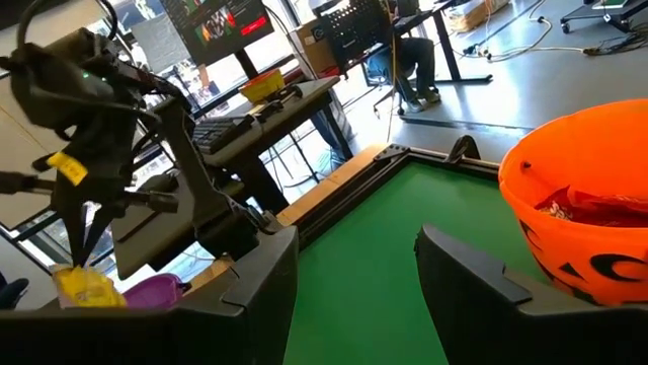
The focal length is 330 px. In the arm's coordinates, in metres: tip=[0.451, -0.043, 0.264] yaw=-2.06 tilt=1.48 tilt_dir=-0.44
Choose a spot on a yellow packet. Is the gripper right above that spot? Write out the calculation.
Yellow packet: at (86, 287)
Where the gripper would land: below the image
Offset right in the image ~ -0.364 m
Offset up in the image ~ 0.197 m
Image right, in the arm's axes = (cos(yaw), sin(yaw)) = (cos(-2.06), sin(-2.06)) = (-0.470, -0.883)
Image up, in the arm's axes = (-sin(yaw), cos(yaw)) = (0.883, -0.470)
Move = offset right * image right + offset up * image up = -0.364 * (-0.470, -0.883) + 0.197 * (0.883, -0.470) = (0.345, 0.229) m
New position = tip + move = (0.451, -0.043) + (0.345, 0.229) = (0.796, 0.186) m
Length of the move = sqrt(0.345**2 + 0.229**2) = 0.414 m
Lined up (within 0.02 m)? 0.414 >= 0.02, so no
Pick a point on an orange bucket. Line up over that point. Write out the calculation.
Orange bucket: at (582, 193)
Where the gripper would land: below the image
Offset right in the image ~ 0.183 m
Offset up in the image ~ 0.214 m
Image right, in the arm's axes = (cos(yaw), sin(yaw)) = (cos(-2.06), sin(-2.06)) = (-0.470, -0.883)
Image up, in the arm's axes = (-sin(yaw), cos(yaw)) = (0.883, -0.470)
Move = offset right * image right + offset up * image up = 0.183 * (-0.470, -0.883) + 0.214 * (0.883, -0.470) = (0.103, -0.262) m
New position = tip + move = (0.451, -0.043) + (0.103, -0.262) = (0.554, -0.305) m
Length of the move = sqrt(0.103**2 + (-0.262)**2) = 0.282 m
Lined up to begin with (within 0.02 m)? 0.282 >= 0.02, so no
